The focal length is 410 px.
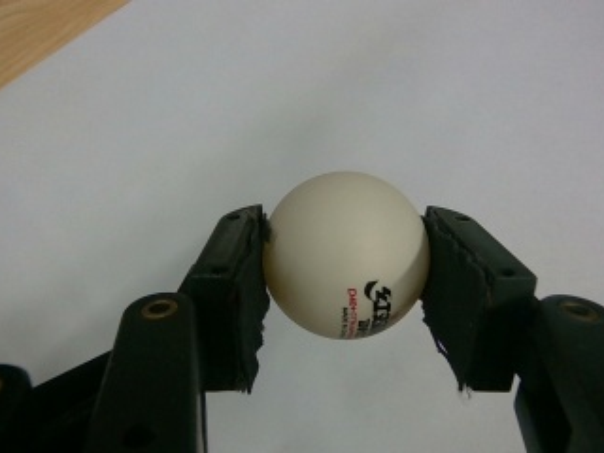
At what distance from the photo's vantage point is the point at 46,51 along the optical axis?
30.3 centimetres

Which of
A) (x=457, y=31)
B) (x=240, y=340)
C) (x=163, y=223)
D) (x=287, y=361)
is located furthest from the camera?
(x=457, y=31)

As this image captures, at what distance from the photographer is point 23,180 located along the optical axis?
0.25 m

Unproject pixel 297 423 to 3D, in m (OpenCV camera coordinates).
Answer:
(-0.002, 0.102, 0.212)

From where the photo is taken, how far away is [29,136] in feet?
0.85

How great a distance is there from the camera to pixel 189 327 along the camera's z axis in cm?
6.6

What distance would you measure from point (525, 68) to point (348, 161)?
142mm

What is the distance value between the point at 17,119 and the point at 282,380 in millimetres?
234

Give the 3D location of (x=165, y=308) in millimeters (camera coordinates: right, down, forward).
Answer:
(-24, 14, 72)

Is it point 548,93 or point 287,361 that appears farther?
point 548,93

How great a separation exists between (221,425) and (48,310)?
11.6cm

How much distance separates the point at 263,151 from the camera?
10.14 inches

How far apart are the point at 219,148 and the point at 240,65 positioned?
6.3 cm

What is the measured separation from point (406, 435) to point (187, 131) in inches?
8.55

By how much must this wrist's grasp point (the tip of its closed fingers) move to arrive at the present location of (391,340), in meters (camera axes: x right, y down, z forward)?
(0.038, 0.055, 0.111)

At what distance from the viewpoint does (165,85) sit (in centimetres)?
27.2

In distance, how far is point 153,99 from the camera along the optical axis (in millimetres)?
269

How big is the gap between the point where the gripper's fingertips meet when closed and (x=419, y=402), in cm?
14.2

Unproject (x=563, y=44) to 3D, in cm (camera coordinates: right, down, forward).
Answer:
(18.2, -12.7, 28.2)

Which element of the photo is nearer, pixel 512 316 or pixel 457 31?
pixel 512 316

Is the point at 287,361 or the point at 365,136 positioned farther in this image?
the point at 365,136

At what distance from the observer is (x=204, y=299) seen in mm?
74

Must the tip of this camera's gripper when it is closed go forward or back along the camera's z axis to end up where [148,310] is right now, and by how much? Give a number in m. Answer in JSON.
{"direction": "back", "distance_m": 0.043}

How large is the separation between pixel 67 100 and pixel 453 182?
25.4 cm

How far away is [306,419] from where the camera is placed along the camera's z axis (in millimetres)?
212

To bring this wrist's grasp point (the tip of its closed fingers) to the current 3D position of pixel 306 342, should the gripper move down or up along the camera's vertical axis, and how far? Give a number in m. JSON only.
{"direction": "down", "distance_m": 0.056}

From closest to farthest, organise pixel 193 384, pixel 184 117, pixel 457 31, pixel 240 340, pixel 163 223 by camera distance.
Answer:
pixel 193 384 < pixel 240 340 < pixel 163 223 < pixel 184 117 < pixel 457 31
